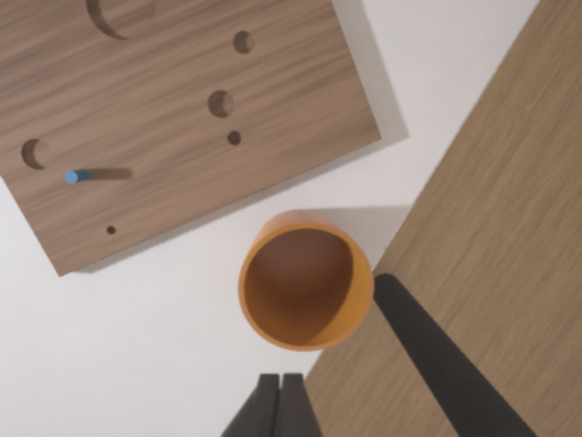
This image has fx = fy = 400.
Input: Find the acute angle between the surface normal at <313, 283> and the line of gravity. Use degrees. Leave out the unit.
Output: 0
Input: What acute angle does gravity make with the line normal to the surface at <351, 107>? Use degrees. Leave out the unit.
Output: 0
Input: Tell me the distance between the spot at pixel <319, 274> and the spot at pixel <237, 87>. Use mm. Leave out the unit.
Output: 119
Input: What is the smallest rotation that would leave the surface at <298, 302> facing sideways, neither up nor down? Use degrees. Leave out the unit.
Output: 7
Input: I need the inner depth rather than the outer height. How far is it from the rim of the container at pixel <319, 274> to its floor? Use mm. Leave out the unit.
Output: 54
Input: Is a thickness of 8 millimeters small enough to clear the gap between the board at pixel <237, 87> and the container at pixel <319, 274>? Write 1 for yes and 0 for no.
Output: 1
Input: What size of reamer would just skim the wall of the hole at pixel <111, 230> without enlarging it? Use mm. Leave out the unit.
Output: 5
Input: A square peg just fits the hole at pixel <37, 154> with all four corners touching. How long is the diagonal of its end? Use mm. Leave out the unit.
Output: 17
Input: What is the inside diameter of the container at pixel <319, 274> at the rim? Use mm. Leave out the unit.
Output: 59
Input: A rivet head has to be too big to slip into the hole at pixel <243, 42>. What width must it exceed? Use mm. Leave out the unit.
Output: 12
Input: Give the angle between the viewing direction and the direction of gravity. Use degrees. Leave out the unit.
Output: 11
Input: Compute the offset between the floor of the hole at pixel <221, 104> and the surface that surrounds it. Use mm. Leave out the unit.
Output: 5
